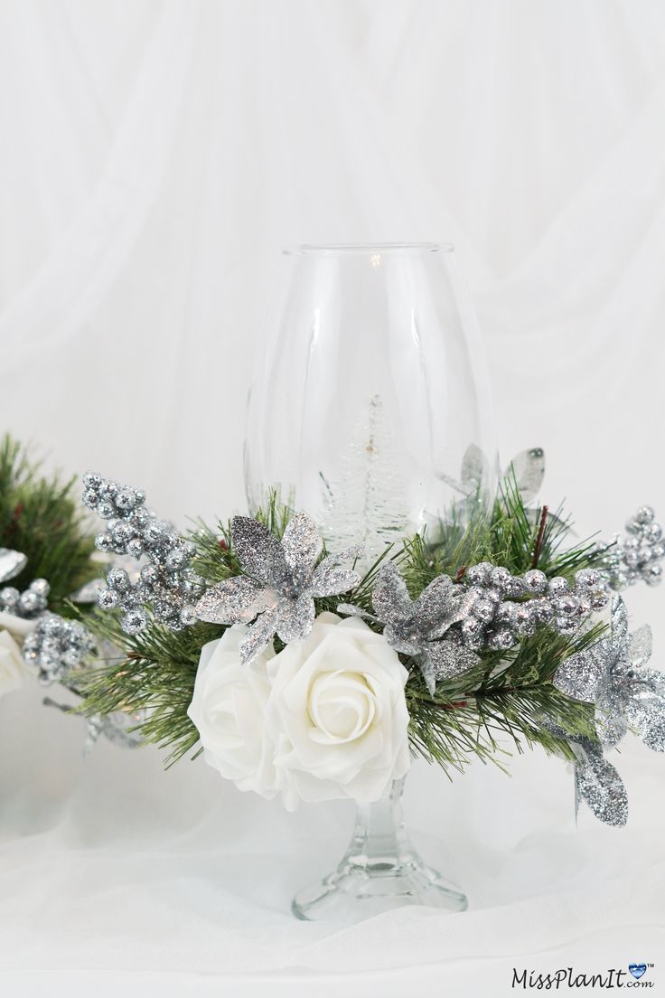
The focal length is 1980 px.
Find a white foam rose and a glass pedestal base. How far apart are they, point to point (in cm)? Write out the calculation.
White foam rose: at (337, 715), depth ≈ 87.0 cm
Glass pedestal base: at (377, 872), depth ≈ 97.6 cm
Offset across the image ≈ 9.1 cm
Depth offset = 97.6 - 87.0 = 10.6 cm
Total distance = √(offset across the image² + depth offset²) = √(9.1² + 10.6²) = 14.0 cm
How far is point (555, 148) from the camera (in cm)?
127.6
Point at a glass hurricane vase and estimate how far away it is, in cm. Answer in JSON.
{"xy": [374, 463], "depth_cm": 91.9}
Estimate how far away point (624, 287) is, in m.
1.259
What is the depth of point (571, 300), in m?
1.279
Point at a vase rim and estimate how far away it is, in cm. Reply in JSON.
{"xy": [366, 249], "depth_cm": 90.8}
